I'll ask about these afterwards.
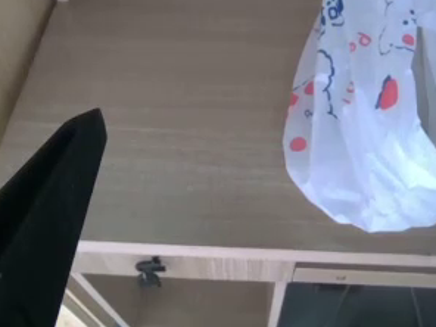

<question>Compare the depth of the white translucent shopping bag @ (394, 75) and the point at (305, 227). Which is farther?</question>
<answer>the point at (305, 227)</answer>
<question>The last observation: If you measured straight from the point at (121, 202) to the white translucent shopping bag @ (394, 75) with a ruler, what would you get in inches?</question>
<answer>about 11.0 in</answer>
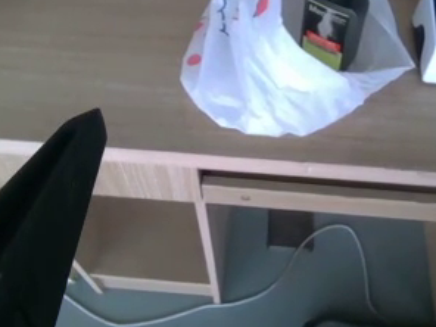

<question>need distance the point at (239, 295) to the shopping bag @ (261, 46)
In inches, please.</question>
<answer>about 32.1 in</answer>
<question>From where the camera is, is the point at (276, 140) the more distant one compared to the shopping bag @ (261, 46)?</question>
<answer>yes</answer>
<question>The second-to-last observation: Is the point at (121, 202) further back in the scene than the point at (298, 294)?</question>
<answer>no</answer>
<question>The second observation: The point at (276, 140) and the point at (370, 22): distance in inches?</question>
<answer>about 7.2 in</answer>
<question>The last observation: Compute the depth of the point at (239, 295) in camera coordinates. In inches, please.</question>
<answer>about 45.3 in</answer>
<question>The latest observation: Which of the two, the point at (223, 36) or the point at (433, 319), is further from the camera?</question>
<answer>the point at (433, 319)</answer>
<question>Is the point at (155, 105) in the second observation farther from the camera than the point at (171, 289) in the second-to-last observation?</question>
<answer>no</answer>
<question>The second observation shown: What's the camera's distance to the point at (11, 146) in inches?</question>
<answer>about 21.2 in</answer>
